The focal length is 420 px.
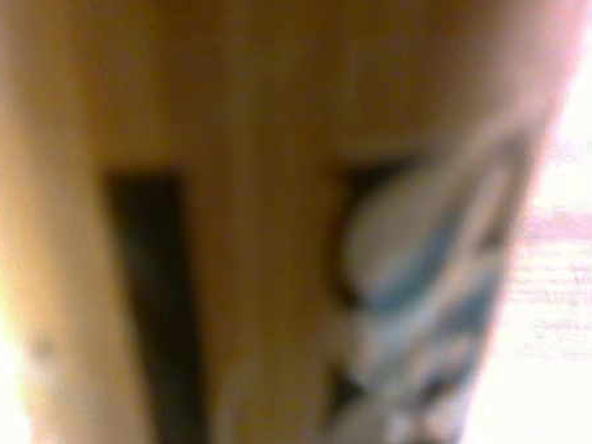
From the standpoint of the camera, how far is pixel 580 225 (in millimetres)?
123

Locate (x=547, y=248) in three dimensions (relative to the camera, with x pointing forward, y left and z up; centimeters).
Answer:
(12.8, -7.1, -0.7)

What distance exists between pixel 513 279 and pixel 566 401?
57mm

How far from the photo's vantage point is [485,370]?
0.153m

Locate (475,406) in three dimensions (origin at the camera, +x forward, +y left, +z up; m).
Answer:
(0.163, -0.066, -0.068)

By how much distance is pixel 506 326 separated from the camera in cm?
14.3

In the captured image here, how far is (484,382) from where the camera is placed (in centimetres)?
15.6

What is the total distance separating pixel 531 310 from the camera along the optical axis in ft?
0.455

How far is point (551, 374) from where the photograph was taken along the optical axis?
0.151m

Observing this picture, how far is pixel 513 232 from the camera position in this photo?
12.5 cm

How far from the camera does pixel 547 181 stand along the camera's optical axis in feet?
0.387

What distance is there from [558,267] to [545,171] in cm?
3.2

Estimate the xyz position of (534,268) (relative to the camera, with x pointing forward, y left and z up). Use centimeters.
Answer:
(13.2, -6.9, -1.4)

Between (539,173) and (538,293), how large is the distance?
1.58 inches

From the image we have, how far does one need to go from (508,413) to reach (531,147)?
0.103 metres

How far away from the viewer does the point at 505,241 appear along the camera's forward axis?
0.415ft
